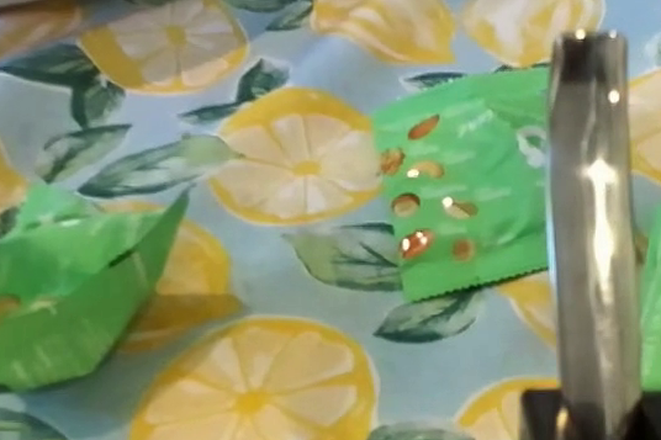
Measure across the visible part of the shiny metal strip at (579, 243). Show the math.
Actual span ~ 1.5 cm
Edge pixels: (548, 245), (633, 240)
Span in the image = sqrt((633 - 548)**2 + (245 - 240)**2) = 85 px
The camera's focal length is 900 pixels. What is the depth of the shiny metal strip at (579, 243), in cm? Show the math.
Distance = focal length * actual span / span in the image = 900 * 1.5 / 85 = 15.9 cm
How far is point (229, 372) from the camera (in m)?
0.301
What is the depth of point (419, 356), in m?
0.307
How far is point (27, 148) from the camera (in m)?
0.367
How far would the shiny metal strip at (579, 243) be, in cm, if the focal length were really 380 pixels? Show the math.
Distance = focal length * actual span / span in the image = 380 * 1.5 / 85 = 6.7 cm
